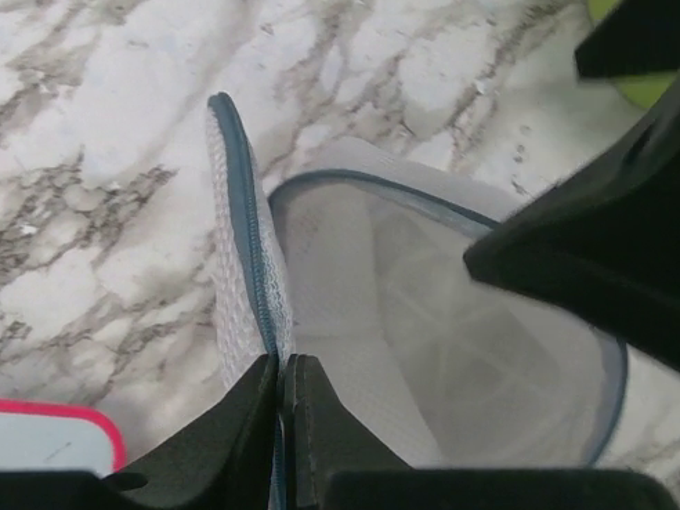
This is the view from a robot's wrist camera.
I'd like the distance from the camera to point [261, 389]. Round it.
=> Close to 11 cm.
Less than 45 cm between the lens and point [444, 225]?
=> Yes.
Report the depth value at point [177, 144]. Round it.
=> It's about 35 cm away.
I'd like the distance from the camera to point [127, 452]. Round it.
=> Roughly 32 cm from the viewpoint.
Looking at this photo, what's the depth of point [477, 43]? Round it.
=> Somewhere near 37 cm.
